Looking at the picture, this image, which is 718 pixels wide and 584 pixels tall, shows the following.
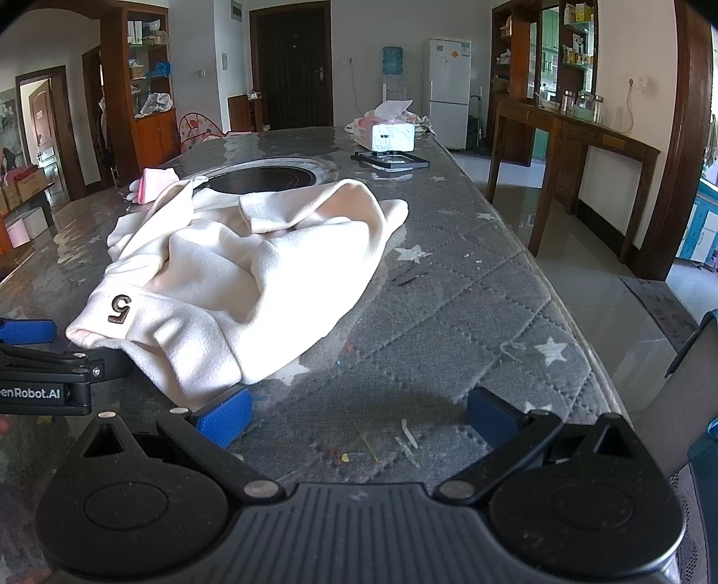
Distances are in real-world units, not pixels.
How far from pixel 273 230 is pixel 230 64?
412.4 cm

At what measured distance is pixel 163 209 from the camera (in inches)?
10.68

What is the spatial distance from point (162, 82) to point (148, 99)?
309mm

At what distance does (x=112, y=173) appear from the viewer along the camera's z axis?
2838 mm

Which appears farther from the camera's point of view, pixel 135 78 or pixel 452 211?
pixel 135 78

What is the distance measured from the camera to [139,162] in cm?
253.5

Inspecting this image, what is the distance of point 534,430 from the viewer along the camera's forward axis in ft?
0.245

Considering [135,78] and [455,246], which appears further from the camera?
[135,78]

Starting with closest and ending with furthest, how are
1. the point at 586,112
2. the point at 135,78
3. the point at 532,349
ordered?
the point at 532,349
the point at 586,112
the point at 135,78

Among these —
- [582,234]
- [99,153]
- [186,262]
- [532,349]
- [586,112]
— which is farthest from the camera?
[99,153]

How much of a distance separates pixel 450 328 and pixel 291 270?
0.100 m

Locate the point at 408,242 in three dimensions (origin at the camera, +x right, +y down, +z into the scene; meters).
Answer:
(0.043, -0.059, 0.285)

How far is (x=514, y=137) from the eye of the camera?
10.383 feet

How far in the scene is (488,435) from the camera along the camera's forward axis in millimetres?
112

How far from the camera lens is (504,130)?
1836 millimetres

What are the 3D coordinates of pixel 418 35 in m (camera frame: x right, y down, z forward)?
(0.727, -3.382, 3.019)

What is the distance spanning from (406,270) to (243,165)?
0.471 metres

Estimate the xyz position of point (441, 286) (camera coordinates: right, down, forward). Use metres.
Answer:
(0.059, -0.017, 0.233)

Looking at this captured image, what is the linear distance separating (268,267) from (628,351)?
4.855ft

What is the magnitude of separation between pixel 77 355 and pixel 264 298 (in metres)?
0.105

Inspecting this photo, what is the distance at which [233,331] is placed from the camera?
0.156m

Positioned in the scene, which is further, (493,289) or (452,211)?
(452,211)

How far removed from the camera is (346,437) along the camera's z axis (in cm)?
14.2
